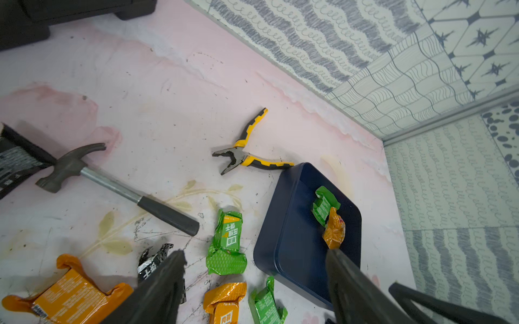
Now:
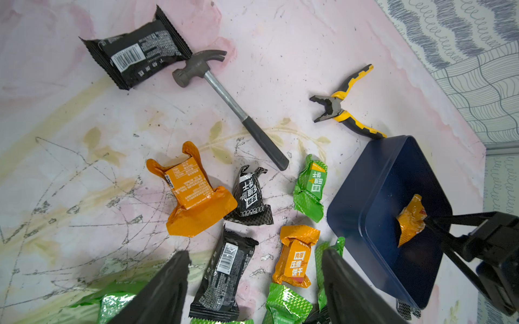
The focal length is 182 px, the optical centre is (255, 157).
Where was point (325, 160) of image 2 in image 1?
[240, 206]
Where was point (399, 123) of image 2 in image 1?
[306, 146]
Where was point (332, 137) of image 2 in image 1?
[244, 181]
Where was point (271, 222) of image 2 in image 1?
[184, 300]
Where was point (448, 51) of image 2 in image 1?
[328, 80]
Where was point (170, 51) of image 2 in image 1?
[25, 165]
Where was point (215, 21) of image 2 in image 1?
[90, 113]
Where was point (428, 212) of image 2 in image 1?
[344, 219]
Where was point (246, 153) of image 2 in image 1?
[149, 233]
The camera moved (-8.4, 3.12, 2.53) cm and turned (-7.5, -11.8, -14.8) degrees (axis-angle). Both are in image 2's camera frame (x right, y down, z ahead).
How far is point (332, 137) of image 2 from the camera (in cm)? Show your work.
Match in image 1: (244, 181)
Lens distortion: small
Corrected for the turn = (244, 181) rotated by (7.5, 11.8, 14.8) degrees = (279, 159)
Shift in x = 279 - 332 = -53 px
Pixels from centre = 279 - 255 = 24 px
Depth = (focal length · move right - pixels from centre · move ahead) / shift = (182 · (-8.4) - 24 · 2.53) / (-53) = (-1528.8 - 60.72) / (-53) = -1589.52 / (-53) = 30.0 cm
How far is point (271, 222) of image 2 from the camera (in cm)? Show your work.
Match in image 1: (184, 300)
Lens distortion: small, but non-square pixels can throw off triangulation
Depth ≈ 20.3 cm
